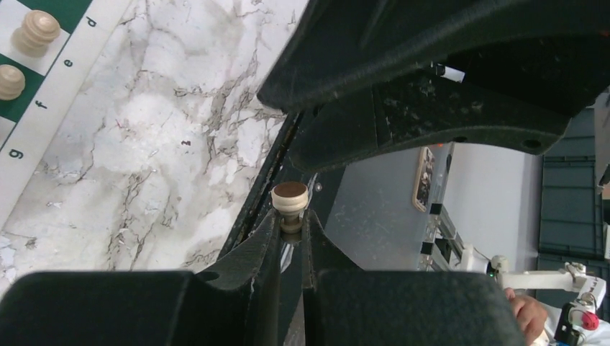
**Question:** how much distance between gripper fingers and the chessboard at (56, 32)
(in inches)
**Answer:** About 7.2 inches

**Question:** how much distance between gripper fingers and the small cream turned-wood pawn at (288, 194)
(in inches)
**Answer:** About 0.7 inches

